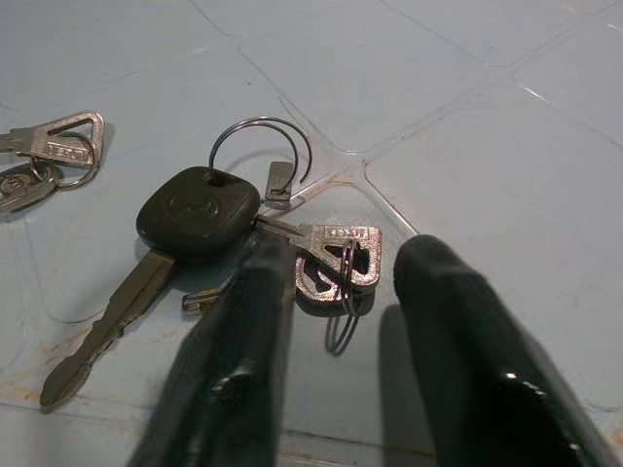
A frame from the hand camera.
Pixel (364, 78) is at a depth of 0.187 metres.
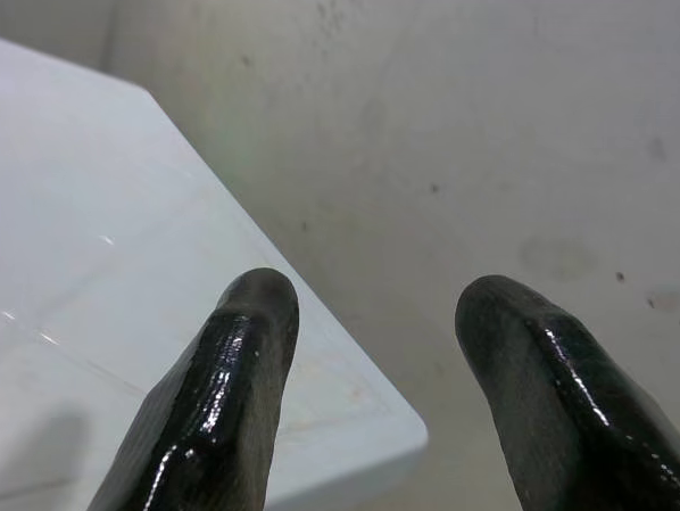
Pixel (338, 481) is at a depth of 0.280 metres.
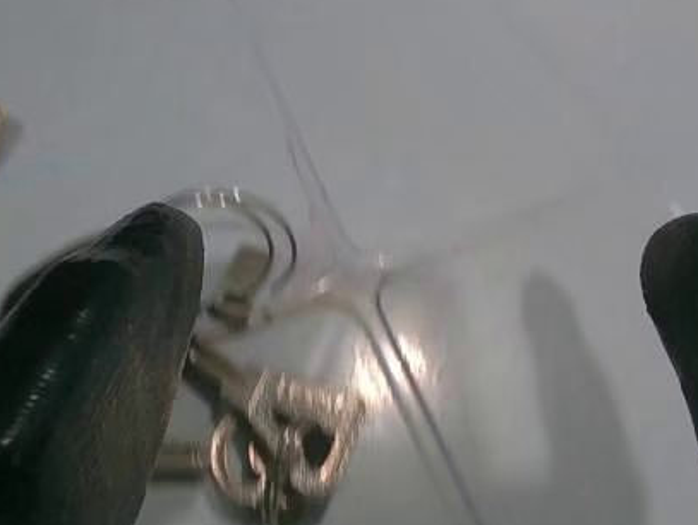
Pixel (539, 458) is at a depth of 0.145 metres.
